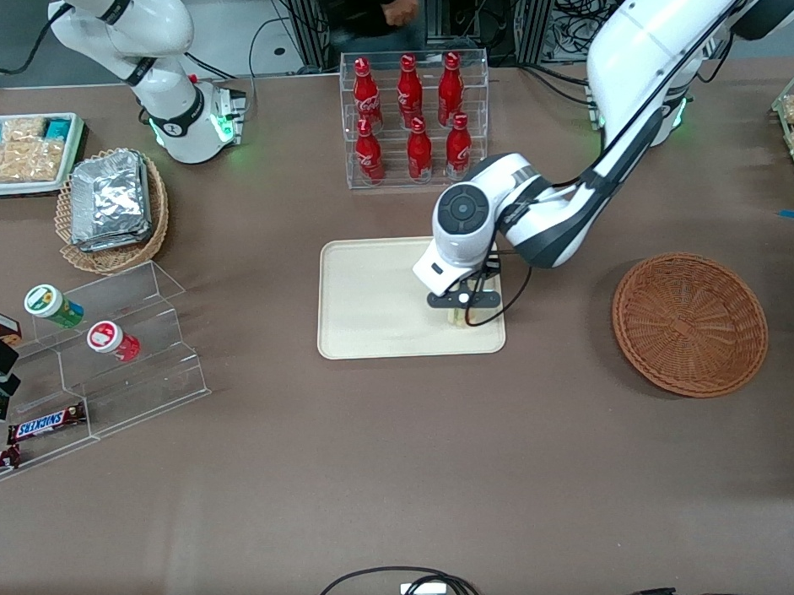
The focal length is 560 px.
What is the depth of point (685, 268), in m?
1.113
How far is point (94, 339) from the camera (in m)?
0.953
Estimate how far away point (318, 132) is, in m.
1.322
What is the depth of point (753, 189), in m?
1.204
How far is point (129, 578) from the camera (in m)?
0.967
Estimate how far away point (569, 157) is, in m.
1.261
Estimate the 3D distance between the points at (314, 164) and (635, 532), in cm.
99.6
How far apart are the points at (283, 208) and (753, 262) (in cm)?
100.3
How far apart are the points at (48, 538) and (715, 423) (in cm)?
122.9
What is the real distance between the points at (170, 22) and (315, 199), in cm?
43.8
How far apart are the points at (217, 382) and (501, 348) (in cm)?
56.5
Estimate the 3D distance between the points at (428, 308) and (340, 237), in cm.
25.3
